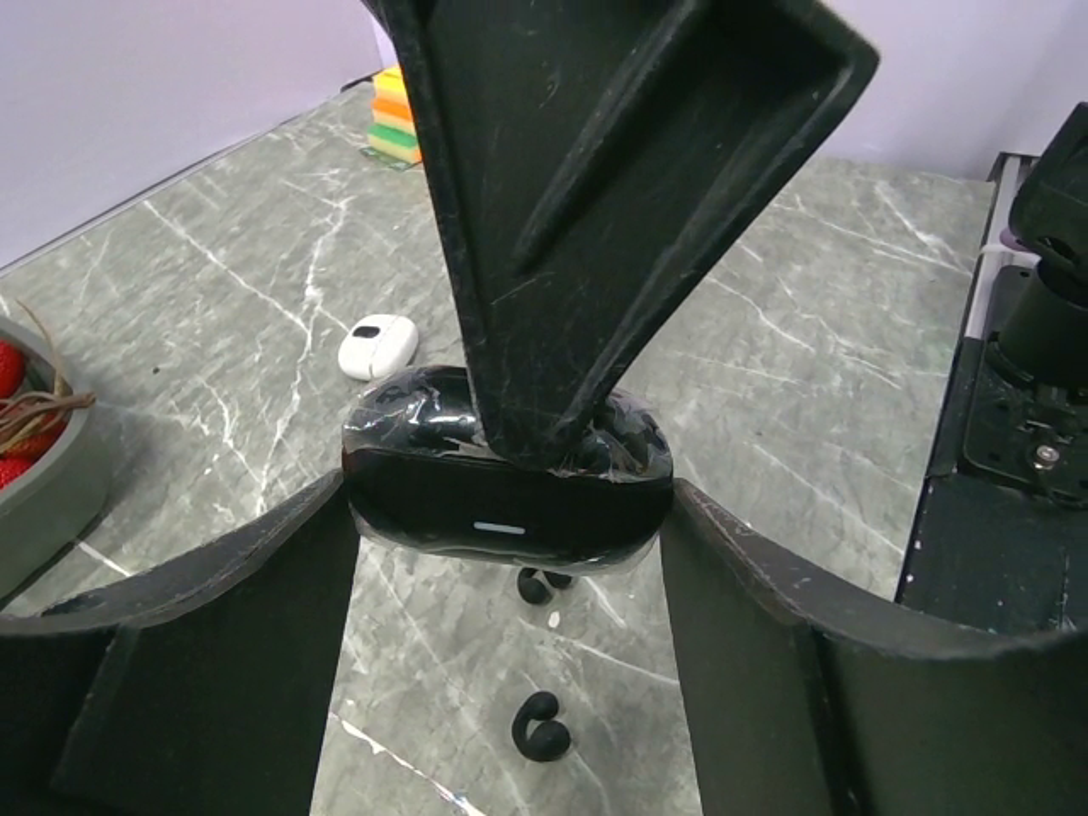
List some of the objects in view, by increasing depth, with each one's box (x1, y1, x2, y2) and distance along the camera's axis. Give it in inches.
1. gray bowl: [0, 318, 110, 598]; 12.9 in
2. red ball: [3, 422, 66, 461]; 13.6 in
3. white plastic device: [338, 314, 418, 381]; 16.7 in

